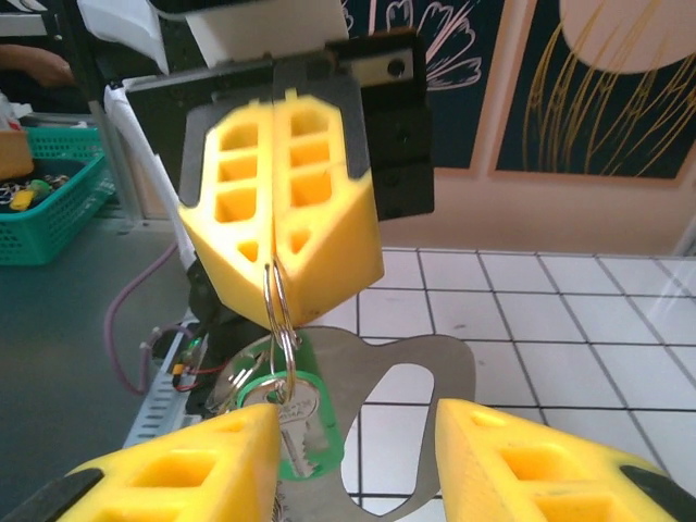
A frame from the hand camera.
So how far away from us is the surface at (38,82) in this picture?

approximately 1.112 meters

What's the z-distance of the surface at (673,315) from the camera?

approximately 0.602 meters

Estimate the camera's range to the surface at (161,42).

approximately 0.277 meters

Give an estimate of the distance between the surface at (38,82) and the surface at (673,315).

approximately 1.475 meters

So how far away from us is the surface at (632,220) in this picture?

approximately 0.762 meters

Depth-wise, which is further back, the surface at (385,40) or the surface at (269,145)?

the surface at (385,40)

